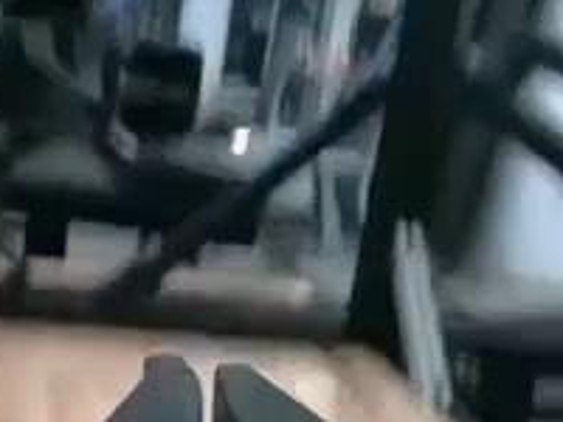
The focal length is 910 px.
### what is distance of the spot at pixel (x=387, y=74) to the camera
717 mm

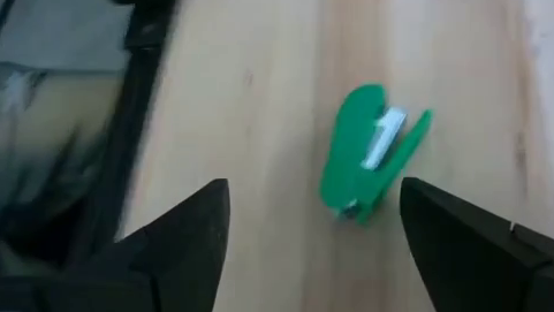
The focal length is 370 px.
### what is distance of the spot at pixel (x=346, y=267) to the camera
112 mm

